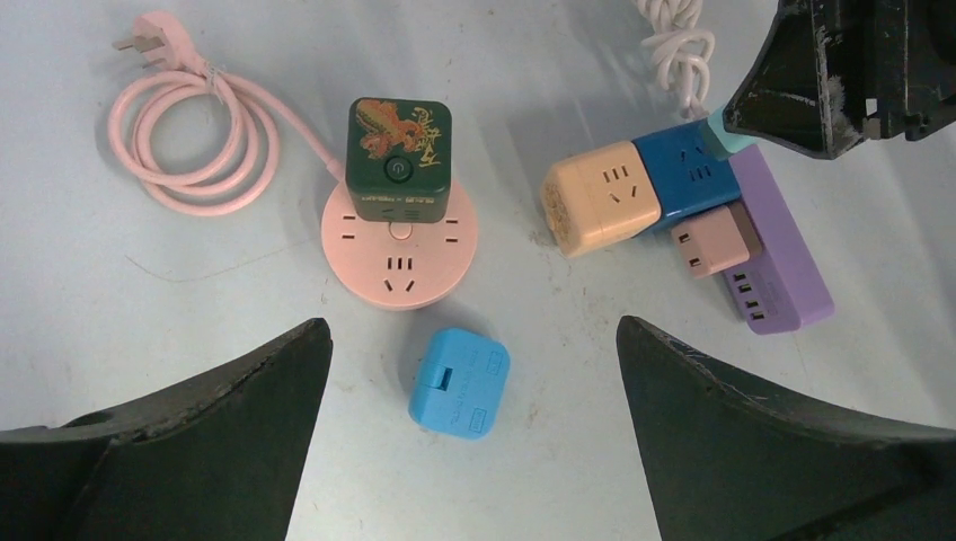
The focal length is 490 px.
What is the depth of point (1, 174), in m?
0.31
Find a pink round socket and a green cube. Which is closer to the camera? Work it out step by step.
Pink round socket: at (399, 264), depth ≈ 31.1 cm
Green cube: at (399, 129), depth ≈ 26.4 cm
Compare the depths: 26.4 < 31.1
Answer: green cube
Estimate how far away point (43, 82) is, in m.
0.33
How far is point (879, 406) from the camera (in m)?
0.38
